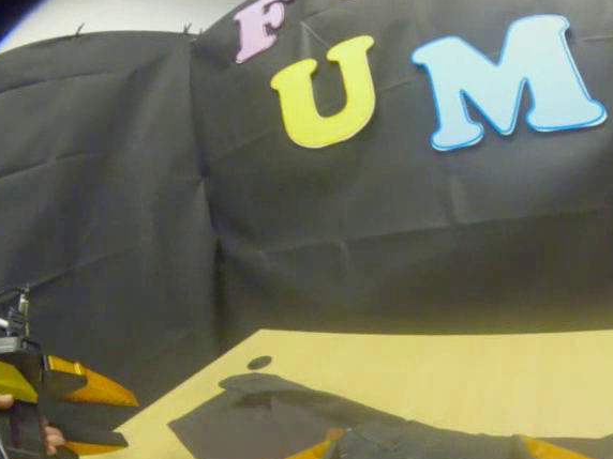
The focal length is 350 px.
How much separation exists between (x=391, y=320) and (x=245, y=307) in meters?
0.568

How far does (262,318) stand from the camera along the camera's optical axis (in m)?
1.103

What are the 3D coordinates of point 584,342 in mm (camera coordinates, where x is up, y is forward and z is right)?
(-168, 327, 372)

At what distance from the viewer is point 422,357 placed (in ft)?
1.494

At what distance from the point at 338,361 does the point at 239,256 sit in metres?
0.638

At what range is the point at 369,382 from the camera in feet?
1.438

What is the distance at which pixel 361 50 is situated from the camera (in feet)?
2.375

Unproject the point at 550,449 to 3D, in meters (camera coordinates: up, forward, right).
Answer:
(-0.095, 0.078, 0.086)

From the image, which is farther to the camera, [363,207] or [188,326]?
[188,326]

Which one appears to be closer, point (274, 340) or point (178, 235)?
point (274, 340)

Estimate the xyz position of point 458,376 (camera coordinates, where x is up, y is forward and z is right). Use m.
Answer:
(-0.217, 0.375, 0.191)

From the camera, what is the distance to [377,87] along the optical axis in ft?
2.323

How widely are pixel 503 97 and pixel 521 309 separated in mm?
483

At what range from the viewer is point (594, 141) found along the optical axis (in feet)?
1.402

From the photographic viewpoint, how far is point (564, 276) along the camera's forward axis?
1.617 ft

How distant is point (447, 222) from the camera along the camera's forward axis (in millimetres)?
641

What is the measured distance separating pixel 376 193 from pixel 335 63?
0.400 m

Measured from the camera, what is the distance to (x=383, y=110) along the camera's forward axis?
0.706m

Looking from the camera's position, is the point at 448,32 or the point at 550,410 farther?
the point at 448,32

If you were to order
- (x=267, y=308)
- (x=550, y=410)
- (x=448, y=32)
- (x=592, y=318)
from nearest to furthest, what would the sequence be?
(x=550, y=410)
(x=592, y=318)
(x=448, y=32)
(x=267, y=308)

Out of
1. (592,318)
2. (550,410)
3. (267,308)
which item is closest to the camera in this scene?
(550,410)

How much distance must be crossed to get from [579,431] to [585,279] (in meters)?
0.399

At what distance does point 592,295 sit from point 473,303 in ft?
0.820
